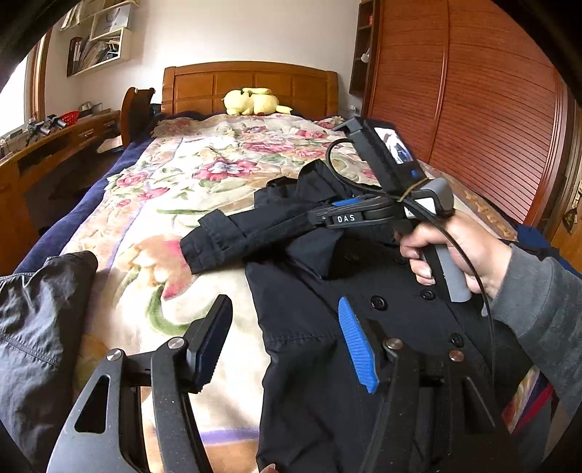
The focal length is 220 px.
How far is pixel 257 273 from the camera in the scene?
0.270 meters

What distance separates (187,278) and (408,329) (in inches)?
10.82

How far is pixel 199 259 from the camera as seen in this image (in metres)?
0.263

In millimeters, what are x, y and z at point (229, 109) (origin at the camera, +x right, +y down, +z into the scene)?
(-331, -805, 1145)

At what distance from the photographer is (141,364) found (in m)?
0.071

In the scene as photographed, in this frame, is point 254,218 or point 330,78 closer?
point 254,218

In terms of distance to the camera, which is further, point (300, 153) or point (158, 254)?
point (300, 153)

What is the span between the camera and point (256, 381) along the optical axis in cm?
17.4

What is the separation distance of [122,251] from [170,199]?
17.5cm

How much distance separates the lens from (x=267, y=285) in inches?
10.00

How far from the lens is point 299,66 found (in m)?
1.264

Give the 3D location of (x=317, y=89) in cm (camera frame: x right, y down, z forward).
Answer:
(24.0, -114.7, 137.2)

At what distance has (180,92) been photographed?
3.755 feet

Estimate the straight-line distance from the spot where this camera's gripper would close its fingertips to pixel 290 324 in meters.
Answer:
0.094

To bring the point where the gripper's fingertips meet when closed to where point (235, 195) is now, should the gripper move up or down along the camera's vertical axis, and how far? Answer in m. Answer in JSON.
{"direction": "up", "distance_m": 0.136}

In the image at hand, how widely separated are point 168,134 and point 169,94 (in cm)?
55.0

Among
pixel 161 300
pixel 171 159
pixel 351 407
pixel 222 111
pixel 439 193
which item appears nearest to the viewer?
pixel 439 193

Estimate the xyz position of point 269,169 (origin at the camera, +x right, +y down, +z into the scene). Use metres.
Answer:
(-0.042, -0.207, 0.596)

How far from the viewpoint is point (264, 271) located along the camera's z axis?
0.893 feet

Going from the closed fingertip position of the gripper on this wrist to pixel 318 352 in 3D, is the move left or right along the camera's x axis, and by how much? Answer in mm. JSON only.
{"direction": "right", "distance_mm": 32}

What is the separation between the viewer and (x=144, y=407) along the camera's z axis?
0.129m

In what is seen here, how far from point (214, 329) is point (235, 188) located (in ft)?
1.407

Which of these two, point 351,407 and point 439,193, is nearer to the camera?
point 439,193

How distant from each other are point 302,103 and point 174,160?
1.164m

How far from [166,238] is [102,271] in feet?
0.394

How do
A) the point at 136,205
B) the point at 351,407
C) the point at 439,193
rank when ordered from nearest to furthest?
the point at 439,193 < the point at 351,407 < the point at 136,205

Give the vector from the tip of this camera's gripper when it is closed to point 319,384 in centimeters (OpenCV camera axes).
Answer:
(3.1, 8.6, 3.5)
